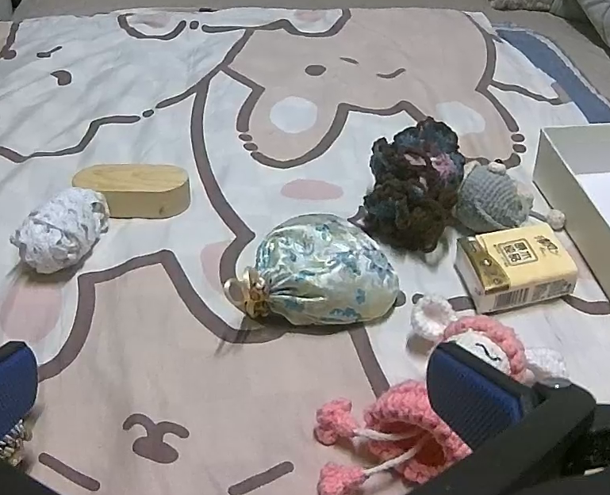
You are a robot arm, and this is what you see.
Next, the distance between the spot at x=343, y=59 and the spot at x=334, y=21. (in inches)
approx. 3.8 in
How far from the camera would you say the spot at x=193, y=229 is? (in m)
approx. 0.423 m
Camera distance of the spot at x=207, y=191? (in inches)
approx. 18.0 in
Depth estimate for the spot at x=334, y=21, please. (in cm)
approx. 70.8 cm
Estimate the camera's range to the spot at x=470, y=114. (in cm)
approx. 56.3 cm
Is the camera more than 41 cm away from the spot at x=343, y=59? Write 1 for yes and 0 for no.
1
